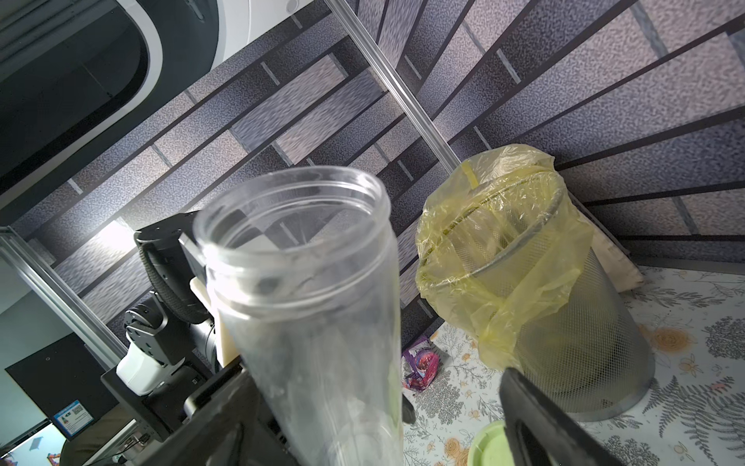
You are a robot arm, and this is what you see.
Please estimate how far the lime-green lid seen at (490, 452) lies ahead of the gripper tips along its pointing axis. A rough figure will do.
90 millimeters
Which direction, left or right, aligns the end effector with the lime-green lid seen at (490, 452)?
right
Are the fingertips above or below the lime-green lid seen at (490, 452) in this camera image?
above
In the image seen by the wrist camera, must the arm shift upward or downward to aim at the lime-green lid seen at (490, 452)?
down
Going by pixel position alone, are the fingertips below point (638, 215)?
yes
